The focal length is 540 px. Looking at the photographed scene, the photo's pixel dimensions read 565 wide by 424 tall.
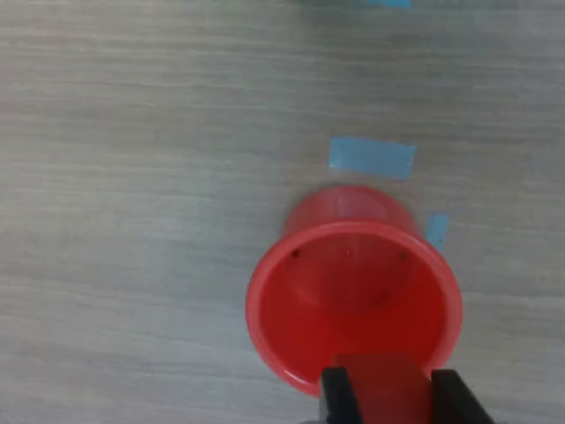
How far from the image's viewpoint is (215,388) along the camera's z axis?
1.173ft

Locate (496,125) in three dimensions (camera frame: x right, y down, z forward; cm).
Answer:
(10.8, -4.4, 27.4)

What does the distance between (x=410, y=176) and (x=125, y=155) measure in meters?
0.157

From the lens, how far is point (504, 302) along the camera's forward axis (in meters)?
0.312

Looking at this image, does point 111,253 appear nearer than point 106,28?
No

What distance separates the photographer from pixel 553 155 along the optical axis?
0.277 m

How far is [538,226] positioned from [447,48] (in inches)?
4.27

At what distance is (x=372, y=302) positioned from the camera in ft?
1.011

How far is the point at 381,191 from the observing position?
29.4 centimetres

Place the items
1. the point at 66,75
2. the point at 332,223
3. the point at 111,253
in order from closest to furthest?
the point at 332,223 → the point at 66,75 → the point at 111,253

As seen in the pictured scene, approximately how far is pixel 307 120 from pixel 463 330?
0.511 ft

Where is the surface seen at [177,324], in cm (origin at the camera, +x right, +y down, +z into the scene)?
(-6.5, 7.0, 34.1)

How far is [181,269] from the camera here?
326mm

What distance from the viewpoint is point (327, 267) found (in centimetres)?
30.7

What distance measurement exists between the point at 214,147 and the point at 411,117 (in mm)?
106

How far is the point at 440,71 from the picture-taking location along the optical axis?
0.267 meters

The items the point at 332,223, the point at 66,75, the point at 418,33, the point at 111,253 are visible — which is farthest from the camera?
the point at 111,253

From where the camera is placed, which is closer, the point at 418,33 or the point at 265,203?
the point at 418,33

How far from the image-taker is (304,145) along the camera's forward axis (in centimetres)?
28.9

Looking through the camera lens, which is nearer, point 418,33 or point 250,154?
point 418,33

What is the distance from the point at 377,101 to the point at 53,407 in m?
0.301

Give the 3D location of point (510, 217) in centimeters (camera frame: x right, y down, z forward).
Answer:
(12.3, 0.2, 29.2)

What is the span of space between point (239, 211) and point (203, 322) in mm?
81
